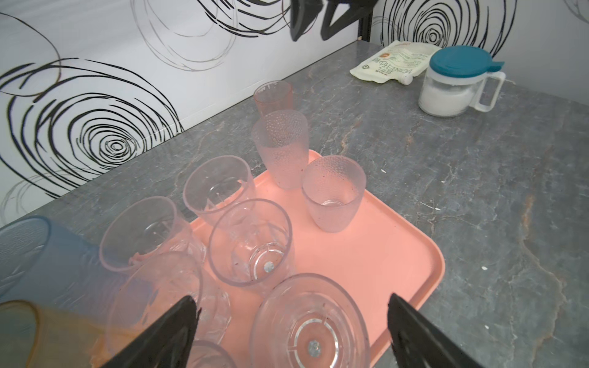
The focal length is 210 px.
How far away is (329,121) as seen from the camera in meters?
0.43

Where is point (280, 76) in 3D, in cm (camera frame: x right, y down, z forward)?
(-3.5, -30.3, 60.5)

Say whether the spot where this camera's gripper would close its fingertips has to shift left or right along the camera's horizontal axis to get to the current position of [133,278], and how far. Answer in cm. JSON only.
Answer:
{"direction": "left", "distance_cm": 15.1}

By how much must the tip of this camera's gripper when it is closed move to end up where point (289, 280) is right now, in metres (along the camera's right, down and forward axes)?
(-0.002, 0.022, 0.079)

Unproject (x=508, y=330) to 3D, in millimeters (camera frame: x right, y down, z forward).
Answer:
(209, 130, 199)

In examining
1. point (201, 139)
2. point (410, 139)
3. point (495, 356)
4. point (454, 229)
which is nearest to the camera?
point (495, 356)

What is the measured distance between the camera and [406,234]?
26.5cm

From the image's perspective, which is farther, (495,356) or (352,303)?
(495,356)

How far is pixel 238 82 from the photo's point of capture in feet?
1.81

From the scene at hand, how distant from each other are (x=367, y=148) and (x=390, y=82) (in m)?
0.21

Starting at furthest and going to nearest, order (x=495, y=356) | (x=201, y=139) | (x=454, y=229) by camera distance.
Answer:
1. (x=201, y=139)
2. (x=454, y=229)
3. (x=495, y=356)

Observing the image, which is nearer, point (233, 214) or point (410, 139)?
point (233, 214)

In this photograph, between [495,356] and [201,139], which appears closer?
[495,356]

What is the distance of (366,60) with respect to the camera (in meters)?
0.53

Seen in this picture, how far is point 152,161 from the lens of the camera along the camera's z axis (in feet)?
1.48

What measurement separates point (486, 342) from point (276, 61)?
25.36 inches

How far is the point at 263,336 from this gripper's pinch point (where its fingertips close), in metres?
0.10

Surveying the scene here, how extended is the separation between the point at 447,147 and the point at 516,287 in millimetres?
202

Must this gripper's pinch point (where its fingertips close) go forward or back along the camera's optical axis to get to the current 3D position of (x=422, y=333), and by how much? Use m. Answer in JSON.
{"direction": "back", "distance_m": 0.025}

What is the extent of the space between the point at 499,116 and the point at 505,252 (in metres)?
0.25

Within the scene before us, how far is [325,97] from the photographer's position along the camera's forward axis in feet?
1.59

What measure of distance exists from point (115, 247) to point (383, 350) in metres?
0.30

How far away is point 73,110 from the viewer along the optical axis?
411mm

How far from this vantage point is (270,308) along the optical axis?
17.4 centimetres

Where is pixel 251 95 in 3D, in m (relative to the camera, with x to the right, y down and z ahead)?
(-0.119, -0.243, 0.587)

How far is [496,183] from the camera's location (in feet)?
0.95

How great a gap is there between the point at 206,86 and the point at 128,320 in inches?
19.02
